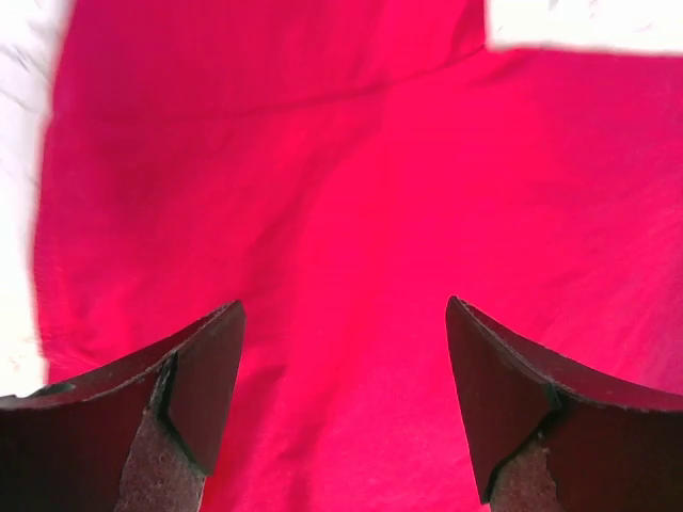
distance from fingertips to the white label at pixel (x=603, y=26)	27.0 cm
TCP approach distance the red fabric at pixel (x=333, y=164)	10.1 cm
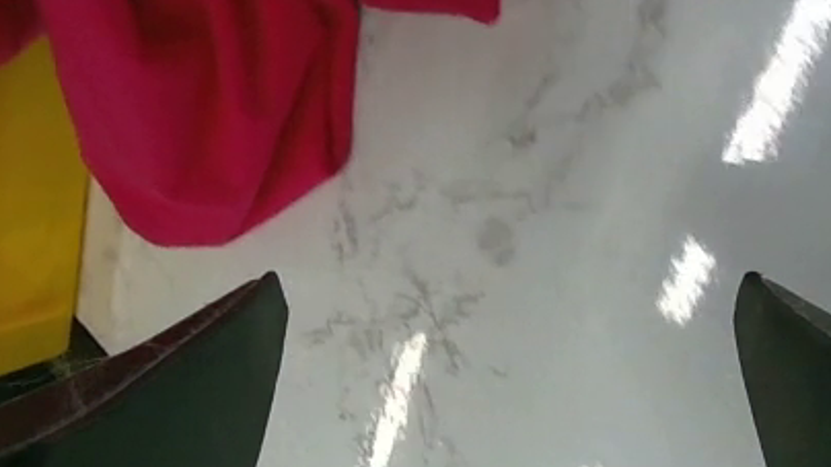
distance from fingertips to the yellow bin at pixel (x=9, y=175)	26.2 cm
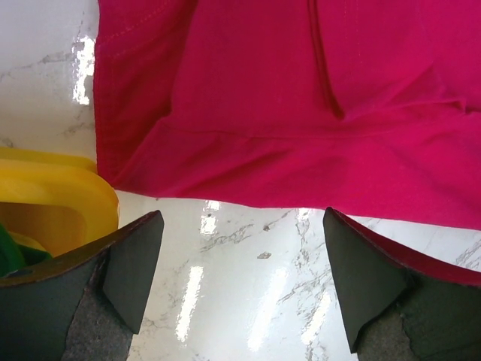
distance from fingertips to the cloth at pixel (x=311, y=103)	8.4 cm
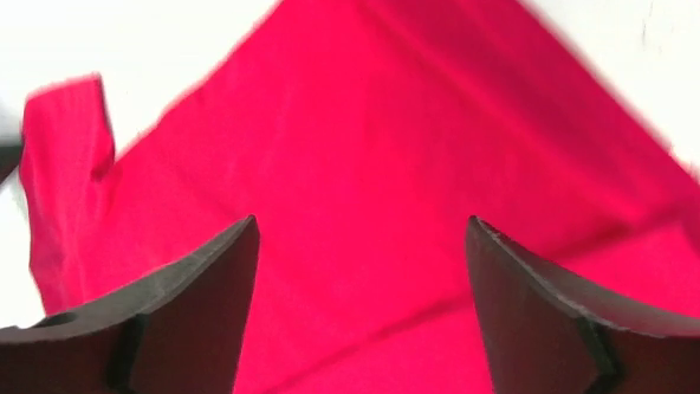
distance from fingertips to the cloth at pixel (x=399, y=103)	14.7 cm
